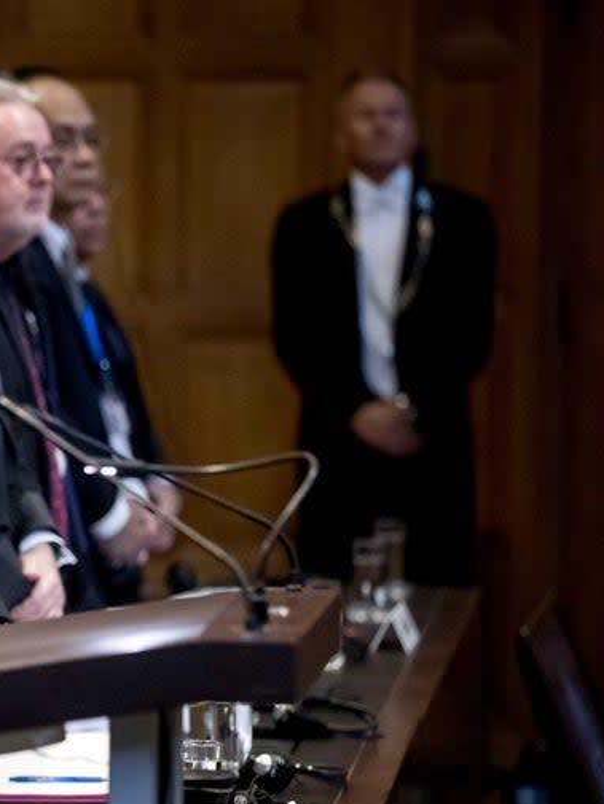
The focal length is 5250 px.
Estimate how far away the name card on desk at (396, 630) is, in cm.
1124.2
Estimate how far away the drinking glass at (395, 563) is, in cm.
1243.0
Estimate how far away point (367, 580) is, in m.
12.031
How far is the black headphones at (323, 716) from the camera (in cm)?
902.3
